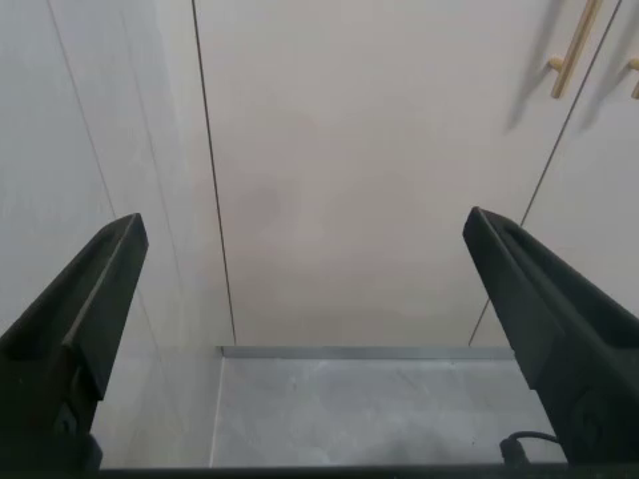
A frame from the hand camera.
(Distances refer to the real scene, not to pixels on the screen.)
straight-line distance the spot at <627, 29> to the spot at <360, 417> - 67.2cm.
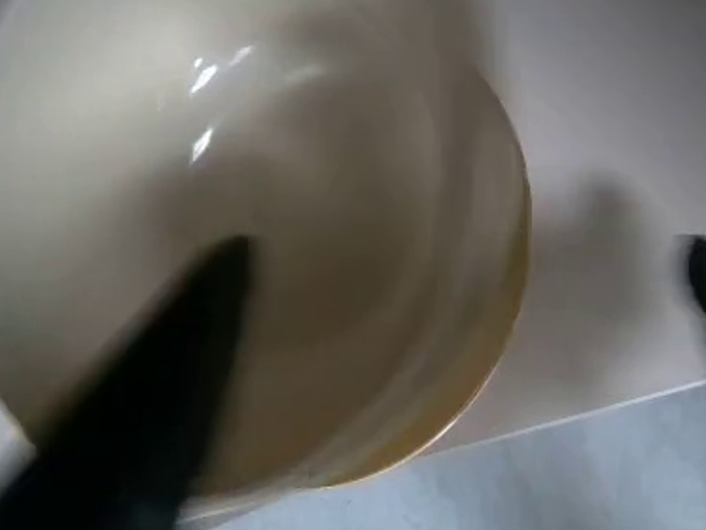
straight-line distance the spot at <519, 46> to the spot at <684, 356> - 10.5cm.
